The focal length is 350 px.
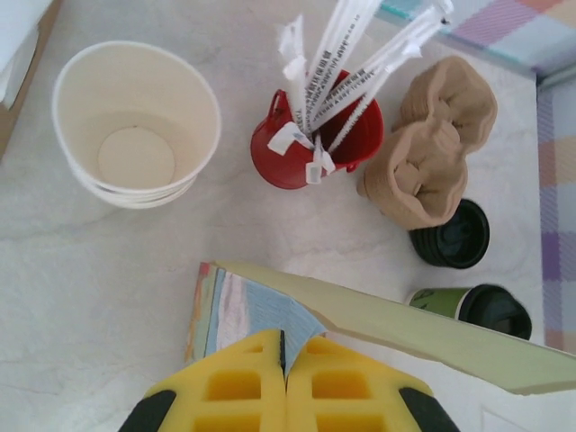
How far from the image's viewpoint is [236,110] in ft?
1.320

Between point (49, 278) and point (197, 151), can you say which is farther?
point (49, 278)

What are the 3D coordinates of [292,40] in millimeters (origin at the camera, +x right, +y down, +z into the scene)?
(6, -101, 202)

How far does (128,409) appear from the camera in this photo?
330 millimetres

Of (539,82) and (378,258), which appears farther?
(539,82)

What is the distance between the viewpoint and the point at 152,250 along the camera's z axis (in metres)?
0.352

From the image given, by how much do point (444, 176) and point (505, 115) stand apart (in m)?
0.277

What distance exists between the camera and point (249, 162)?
40.3cm

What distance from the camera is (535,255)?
58.4 centimetres

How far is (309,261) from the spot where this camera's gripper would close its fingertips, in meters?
0.328

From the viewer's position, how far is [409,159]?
1.415ft

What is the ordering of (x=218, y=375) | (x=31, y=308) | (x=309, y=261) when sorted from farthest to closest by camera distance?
(x=309, y=261) > (x=31, y=308) > (x=218, y=375)

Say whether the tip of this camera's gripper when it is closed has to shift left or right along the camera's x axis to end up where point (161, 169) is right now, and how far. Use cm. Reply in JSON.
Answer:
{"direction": "left", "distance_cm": 10.3}

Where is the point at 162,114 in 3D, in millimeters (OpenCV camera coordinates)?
(-90, -77, 264)

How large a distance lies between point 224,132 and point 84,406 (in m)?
0.299

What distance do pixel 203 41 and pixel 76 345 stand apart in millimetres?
338

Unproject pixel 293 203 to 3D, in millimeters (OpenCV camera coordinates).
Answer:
(13, -16, 419)

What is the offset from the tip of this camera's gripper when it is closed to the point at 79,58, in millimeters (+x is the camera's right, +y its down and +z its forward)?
(-109, -119, 93)

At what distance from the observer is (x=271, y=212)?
16.02 inches

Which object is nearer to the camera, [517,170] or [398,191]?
[398,191]

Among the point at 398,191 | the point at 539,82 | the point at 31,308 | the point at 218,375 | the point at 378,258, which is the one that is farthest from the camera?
the point at 539,82

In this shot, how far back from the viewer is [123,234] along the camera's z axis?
0.343 metres

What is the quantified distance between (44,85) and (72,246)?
0.154m

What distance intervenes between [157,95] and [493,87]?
1.875 ft

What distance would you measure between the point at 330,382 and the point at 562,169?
77.6cm

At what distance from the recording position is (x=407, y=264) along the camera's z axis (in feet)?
1.562

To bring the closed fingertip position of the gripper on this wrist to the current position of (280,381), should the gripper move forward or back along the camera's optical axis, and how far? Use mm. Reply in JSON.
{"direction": "back", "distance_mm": 28}
